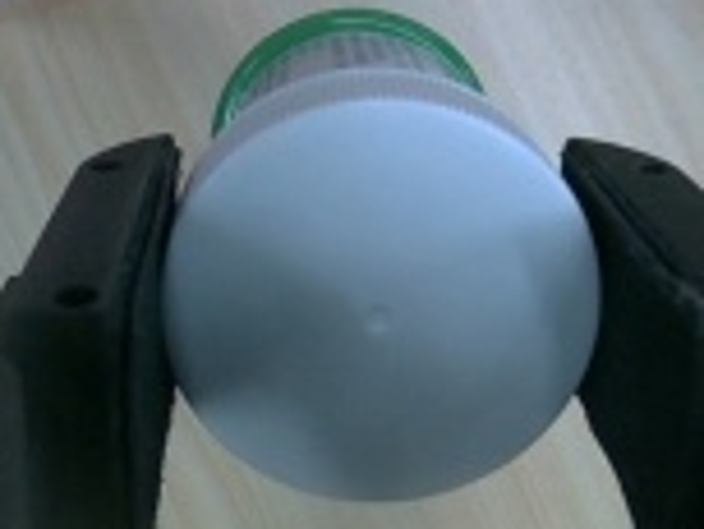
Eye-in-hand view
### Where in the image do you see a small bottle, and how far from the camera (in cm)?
column 375, row 273, 8.1 cm

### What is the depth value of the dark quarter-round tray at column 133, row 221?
I don't see any dark quarter-round tray in this image.

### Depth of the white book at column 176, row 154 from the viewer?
No white book in view, so I can't say.

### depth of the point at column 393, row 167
About 7.9 cm.

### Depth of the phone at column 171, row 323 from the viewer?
I can't see the phone here.

